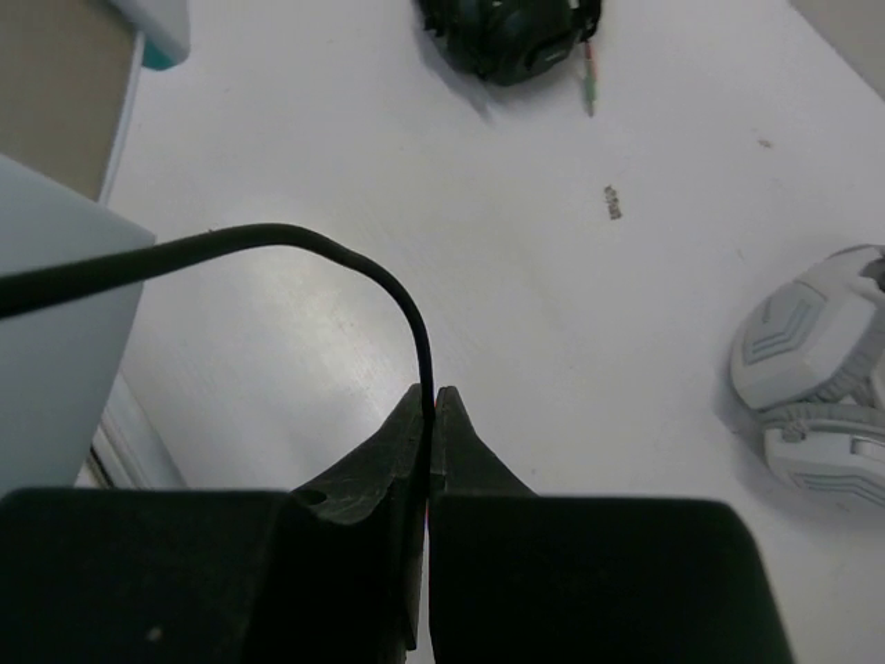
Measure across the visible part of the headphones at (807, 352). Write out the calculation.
True size ≈ 15.4 cm
Edges: (807, 271), (807, 490)
Size in pixels = 490 - 271 = 219 px
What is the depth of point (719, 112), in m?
0.493
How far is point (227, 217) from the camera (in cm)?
40.9
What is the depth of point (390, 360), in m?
0.393
